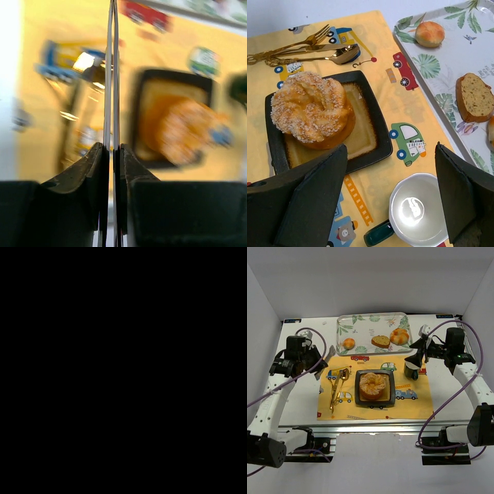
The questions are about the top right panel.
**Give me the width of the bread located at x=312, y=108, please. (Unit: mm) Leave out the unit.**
131

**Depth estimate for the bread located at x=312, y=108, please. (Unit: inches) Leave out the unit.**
12.7

